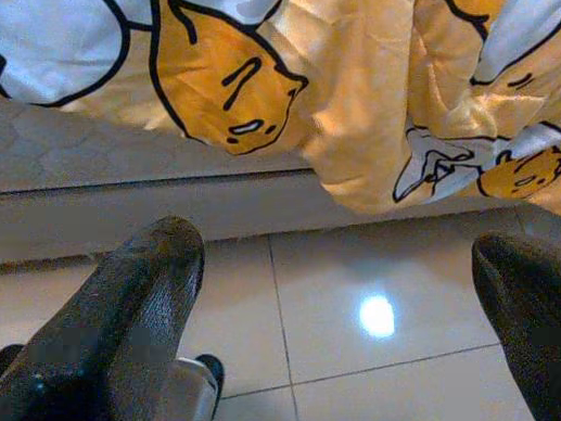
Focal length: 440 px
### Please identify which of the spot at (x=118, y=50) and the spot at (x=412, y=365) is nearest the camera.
the spot at (x=118, y=50)

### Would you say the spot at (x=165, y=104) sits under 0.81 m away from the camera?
yep

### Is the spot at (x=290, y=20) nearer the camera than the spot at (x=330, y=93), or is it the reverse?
the spot at (x=290, y=20)

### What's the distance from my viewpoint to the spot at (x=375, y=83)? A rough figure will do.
0.35 m

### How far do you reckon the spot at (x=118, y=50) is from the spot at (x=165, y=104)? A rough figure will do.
0.06 m

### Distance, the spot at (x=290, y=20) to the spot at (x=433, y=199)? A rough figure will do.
0.37 m

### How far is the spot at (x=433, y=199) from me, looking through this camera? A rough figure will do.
0.60 m

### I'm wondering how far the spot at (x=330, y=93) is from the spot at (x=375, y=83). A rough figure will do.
0.04 m

